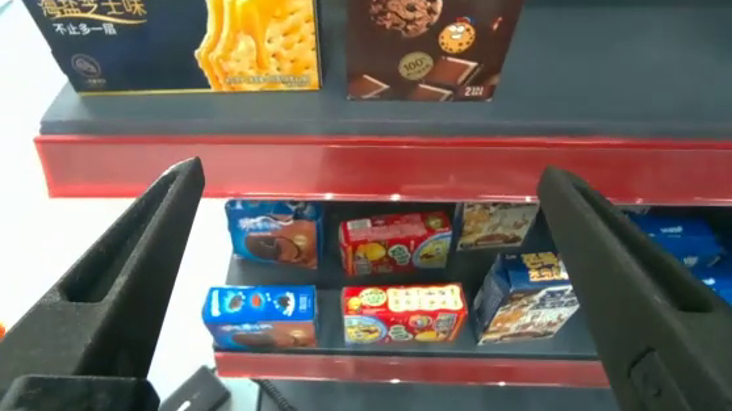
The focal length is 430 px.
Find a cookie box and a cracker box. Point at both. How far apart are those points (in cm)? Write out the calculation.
Cookie box: at (262, 315), depth ≈ 50.3 cm
Cracker box: at (195, 25), depth ≈ 24.0 cm
Gap in the image plane ≈ 23.3 cm
Depth gap = 50.3 − 24.0 = 26.3 cm
Distance = √(gap in the image plane² + depth gap²) = √(23.3² + 26.3²) = 35.1 cm
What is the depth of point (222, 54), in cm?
25.4
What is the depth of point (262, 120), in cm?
25.7
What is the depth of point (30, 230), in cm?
135.8
